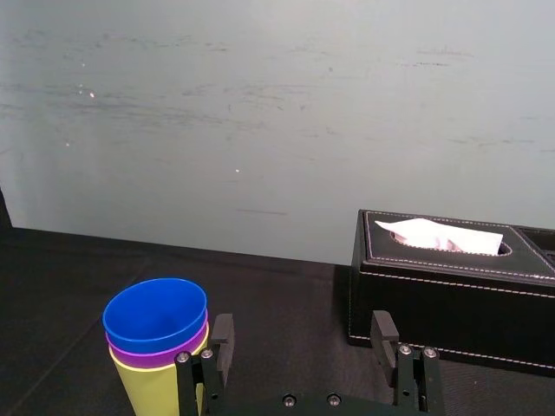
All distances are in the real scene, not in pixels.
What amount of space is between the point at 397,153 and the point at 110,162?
624 millimetres

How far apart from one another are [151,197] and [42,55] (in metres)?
0.362

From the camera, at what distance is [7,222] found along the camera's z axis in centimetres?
71.0

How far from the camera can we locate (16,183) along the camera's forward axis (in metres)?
0.847

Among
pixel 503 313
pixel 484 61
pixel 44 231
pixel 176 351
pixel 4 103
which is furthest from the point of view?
pixel 4 103

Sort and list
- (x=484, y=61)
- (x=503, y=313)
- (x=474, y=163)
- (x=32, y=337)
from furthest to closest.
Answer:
1. (x=474, y=163)
2. (x=484, y=61)
3. (x=32, y=337)
4. (x=503, y=313)

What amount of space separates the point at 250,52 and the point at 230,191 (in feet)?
0.921

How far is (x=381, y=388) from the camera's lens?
291mm

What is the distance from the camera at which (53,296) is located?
387mm

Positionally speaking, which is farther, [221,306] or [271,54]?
[271,54]

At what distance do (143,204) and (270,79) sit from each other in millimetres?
416

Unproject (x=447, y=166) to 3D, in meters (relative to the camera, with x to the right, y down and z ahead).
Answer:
(0.315, -0.088, 0.644)

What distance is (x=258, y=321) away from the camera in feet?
1.194

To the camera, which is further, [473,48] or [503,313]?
[473,48]

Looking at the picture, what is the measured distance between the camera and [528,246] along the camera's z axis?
0.336m

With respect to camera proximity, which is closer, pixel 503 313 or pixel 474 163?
pixel 503 313

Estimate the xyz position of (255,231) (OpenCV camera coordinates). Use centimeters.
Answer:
(-5.8, 4.2, 77.4)

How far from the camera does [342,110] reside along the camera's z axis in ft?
2.097

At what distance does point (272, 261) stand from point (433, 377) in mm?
341

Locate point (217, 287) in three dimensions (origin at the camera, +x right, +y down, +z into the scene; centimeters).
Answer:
(-7.7, 9.0, 41.5)

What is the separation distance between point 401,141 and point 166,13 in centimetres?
50.0

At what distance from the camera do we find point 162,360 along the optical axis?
203 mm

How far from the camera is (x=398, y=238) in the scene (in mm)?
340
